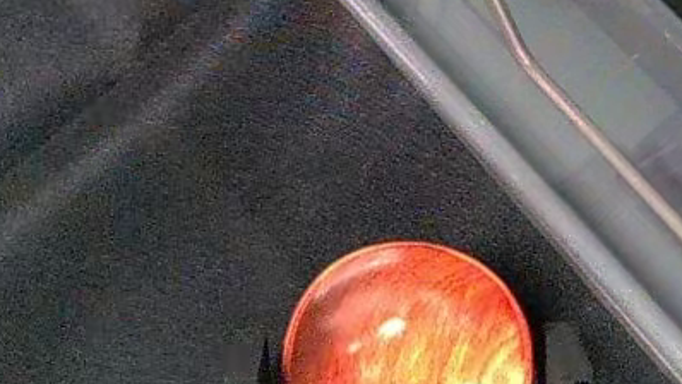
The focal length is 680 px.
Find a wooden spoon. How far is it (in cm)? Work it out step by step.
Location: (406, 345)
Opposite edges: (283, 376), (532, 356)
Size in pixels = √((532 - 283)² + (376 - 356)²) = 250 px
Physical size ≈ 6.3 cm
Distance = focal length × physical size / size in pixels = 680 × 6.3 / 250 = 17.1 cm
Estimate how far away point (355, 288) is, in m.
0.171
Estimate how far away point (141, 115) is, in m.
0.207
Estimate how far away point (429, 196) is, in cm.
19.7
